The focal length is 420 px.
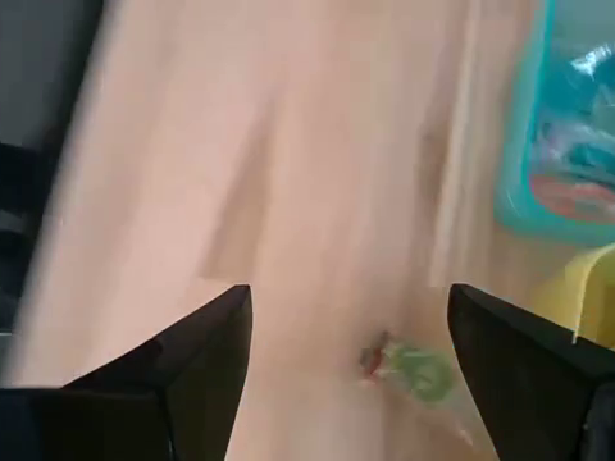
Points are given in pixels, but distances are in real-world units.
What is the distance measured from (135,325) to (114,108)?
0.451ft

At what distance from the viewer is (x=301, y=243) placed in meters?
0.234

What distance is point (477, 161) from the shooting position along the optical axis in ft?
0.745

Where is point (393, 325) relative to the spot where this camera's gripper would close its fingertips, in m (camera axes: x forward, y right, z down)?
(0.111, 0.033, 0.032)

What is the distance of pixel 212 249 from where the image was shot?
0.241 meters

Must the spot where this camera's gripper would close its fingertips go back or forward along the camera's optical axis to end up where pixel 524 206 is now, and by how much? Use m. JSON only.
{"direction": "forward", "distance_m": 0.063}

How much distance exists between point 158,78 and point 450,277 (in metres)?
0.215

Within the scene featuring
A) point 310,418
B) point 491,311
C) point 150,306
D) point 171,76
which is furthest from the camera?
point 171,76

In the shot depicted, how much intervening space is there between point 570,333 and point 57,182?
284 millimetres

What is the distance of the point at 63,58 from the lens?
277 millimetres

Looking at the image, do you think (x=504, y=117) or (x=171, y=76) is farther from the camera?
(x=171, y=76)

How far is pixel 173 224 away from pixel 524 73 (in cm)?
20.5

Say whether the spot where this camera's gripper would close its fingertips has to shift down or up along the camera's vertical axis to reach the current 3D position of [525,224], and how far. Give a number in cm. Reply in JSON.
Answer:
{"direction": "up", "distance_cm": 2.1}

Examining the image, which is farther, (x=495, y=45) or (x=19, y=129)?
(x=19, y=129)

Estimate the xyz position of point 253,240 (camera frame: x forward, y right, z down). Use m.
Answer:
(0.238, -0.031, 0.006)

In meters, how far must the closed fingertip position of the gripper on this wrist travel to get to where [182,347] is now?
0.051

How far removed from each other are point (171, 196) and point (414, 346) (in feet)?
0.537

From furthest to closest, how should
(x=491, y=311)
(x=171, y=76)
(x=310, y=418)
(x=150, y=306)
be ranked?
(x=171, y=76) → (x=150, y=306) → (x=310, y=418) → (x=491, y=311)

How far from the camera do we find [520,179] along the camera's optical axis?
0.562ft

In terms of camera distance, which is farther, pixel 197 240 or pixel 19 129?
pixel 19 129

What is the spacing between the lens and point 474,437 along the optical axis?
203mm

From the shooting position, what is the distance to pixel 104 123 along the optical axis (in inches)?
10.43

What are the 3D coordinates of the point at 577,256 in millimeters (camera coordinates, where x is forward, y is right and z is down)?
(212, 141, 14)

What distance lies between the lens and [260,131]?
248 mm

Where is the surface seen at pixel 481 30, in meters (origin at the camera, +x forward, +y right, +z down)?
(0.239, 0.102, -0.118)

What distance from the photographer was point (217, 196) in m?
0.246

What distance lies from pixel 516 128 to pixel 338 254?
108 millimetres
